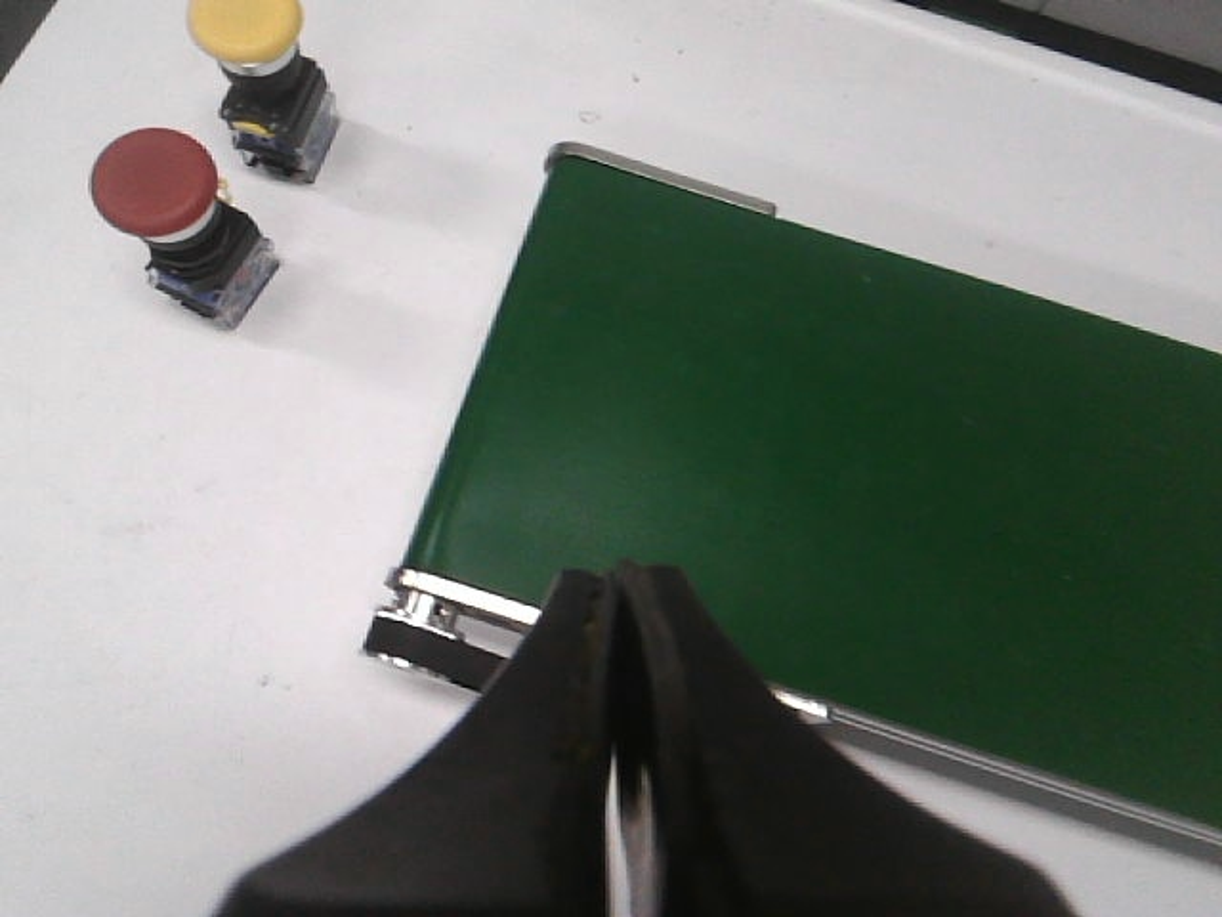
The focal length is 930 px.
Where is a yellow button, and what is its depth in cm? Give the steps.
Position in the image: (235, 29)
Edges: (191, 32), (298, 32)
Size in the image = 298 - 191 = 107 px
True size ≈ 3.5 cm
Depth = focal length · true size / size in the image = 930 · 3.5 / 107 = 30.4 cm
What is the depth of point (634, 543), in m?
0.28
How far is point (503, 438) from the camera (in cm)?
28.5
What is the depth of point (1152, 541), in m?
0.29
